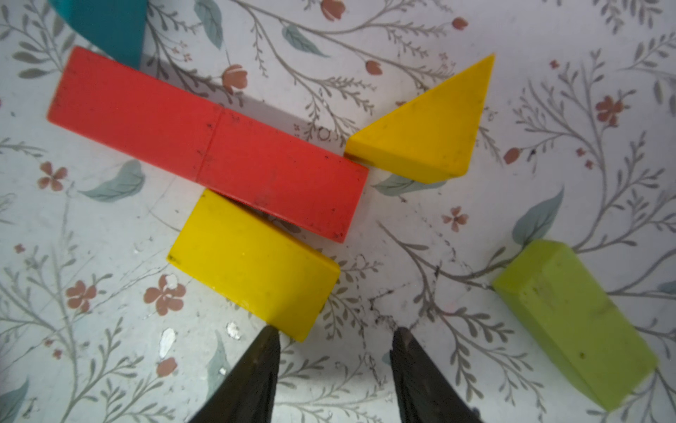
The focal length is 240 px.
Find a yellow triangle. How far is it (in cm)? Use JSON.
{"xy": [428, 135], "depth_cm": 7.8}
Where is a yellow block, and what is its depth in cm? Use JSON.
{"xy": [252, 267], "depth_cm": 9.0}
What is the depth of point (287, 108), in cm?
10.6
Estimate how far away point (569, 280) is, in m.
0.095
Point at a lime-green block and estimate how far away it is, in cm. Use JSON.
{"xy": [574, 322], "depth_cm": 9.5}
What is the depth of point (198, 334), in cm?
10.4
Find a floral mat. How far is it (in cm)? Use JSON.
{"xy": [413, 256], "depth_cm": 10.7}
